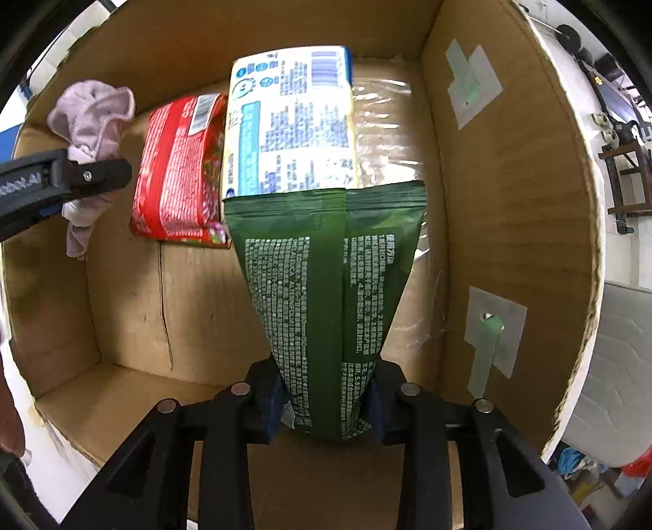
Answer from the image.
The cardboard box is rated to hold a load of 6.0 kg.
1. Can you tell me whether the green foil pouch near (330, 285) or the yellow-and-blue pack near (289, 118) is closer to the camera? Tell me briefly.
the green foil pouch
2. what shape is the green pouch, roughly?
Roughly rectangular, tapering downward
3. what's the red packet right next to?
The white, blue and yellow pack
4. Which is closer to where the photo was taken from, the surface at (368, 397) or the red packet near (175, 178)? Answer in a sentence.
The surface at (368, 397) sits closer.
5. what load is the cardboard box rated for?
The cardboard box is rated for 6.0 kg.
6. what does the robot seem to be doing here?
It seems to be picking items out of a cardboard box or placing them into it.
